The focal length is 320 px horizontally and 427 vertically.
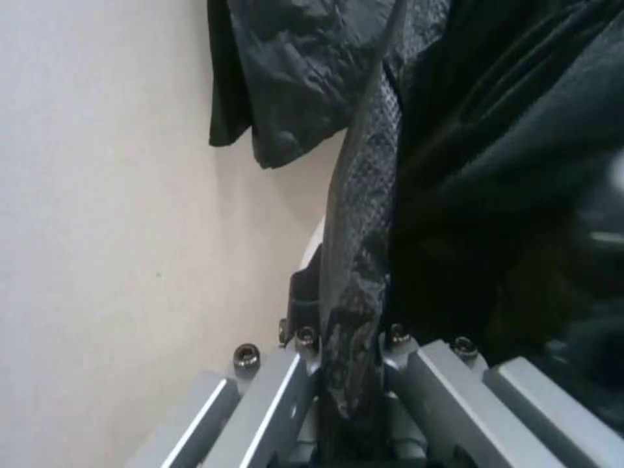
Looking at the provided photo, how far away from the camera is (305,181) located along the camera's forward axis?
402mm

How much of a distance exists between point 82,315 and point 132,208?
0.371ft

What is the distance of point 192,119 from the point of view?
0.343 metres

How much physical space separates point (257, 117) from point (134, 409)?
0.336 metres

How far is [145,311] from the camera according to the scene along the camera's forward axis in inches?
15.07

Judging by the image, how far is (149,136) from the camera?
33.4cm

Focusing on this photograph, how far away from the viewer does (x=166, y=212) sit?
14.18 inches

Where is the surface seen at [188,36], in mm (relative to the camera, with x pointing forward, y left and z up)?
(322, 125, 154)

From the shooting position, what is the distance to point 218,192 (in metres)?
0.372

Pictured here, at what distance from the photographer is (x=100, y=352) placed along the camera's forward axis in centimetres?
37.8

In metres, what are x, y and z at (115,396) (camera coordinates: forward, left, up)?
(0.399, 0.248, -0.151)

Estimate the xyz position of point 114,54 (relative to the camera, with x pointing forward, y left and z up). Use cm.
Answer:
(30.6, 19.1, 13.4)

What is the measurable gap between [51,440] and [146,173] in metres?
0.283

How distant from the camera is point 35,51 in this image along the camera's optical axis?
287 millimetres

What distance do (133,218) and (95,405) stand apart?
7.62 inches

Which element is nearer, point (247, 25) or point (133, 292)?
point (247, 25)

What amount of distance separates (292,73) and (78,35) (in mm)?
204

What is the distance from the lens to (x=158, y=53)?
318 millimetres

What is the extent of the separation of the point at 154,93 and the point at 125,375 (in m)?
0.262

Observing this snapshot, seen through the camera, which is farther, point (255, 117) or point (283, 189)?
point (283, 189)
